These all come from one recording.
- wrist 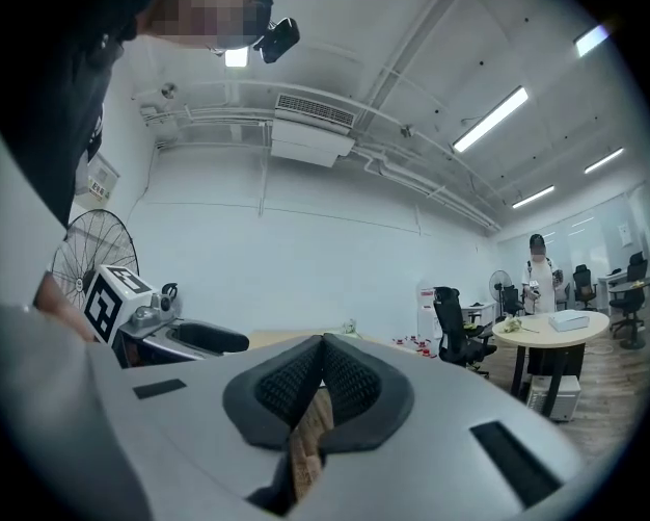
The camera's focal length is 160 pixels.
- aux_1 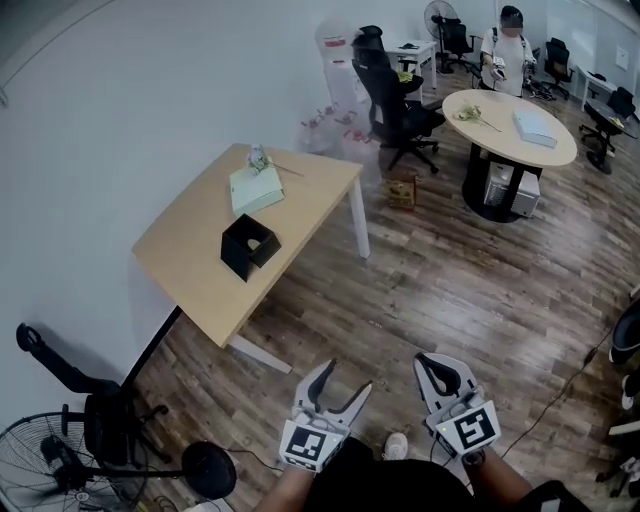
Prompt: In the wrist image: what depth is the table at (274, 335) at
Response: Roughly 1.26 meters.

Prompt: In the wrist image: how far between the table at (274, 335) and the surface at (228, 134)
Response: roughly 2.61 meters

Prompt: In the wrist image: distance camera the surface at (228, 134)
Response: Its depth is about 1.65 meters.

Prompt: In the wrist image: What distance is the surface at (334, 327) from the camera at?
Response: 1.69 meters or so.

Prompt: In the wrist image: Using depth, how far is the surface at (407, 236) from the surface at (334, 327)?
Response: Around 1.76 meters, point to point.

